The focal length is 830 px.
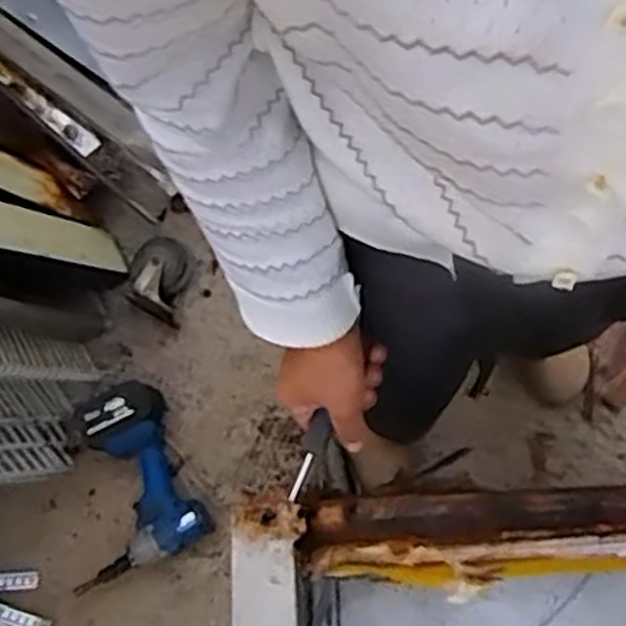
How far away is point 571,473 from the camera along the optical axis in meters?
1.228

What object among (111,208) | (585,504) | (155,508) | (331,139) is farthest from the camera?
(111,208)

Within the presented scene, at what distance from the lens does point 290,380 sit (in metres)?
0.572

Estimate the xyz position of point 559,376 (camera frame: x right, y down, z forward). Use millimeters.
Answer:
(392, 101, 1290)

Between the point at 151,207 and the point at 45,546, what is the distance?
555 mm

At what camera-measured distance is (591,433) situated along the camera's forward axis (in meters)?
1.263

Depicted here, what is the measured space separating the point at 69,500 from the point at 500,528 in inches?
33.72

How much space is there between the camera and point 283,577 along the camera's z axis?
1.959ft

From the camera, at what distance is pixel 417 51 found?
0.242 meters

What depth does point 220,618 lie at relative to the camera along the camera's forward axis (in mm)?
1252

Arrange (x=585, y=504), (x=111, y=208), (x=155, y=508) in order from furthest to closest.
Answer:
(x=111, y=208)
(x=155, y=508)
(x=585, y=504)

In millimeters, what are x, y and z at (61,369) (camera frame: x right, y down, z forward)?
(-365, 82, 1246)

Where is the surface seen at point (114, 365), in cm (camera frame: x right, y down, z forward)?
(-31.2, 8.3, 134.7)

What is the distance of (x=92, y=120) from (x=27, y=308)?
0.357 m

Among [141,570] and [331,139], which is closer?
[331,139]

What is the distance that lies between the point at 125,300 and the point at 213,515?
0.369 meters

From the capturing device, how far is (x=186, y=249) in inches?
54.06

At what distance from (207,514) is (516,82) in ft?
3.663

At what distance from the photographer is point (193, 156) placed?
1.451ft

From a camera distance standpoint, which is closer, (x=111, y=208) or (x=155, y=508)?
(x=155, y=508)

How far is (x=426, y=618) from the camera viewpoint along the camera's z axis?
112.7 centimetres

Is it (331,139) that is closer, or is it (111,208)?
(331,139)

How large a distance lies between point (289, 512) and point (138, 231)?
887 mm
